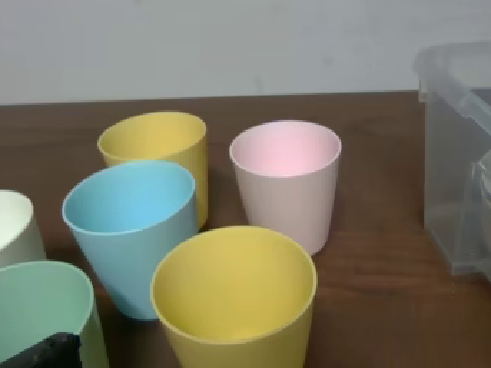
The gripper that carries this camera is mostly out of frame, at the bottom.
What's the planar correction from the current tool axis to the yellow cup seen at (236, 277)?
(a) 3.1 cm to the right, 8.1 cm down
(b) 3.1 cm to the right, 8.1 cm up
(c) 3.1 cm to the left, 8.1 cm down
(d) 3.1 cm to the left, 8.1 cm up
(c)

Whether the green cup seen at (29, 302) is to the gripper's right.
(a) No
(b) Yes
(a)

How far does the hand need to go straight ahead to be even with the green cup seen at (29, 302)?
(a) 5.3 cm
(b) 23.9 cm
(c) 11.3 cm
(c)

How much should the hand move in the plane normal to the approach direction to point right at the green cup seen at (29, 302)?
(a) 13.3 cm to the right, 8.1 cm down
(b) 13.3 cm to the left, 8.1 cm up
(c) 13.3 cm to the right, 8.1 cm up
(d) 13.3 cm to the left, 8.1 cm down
(d)

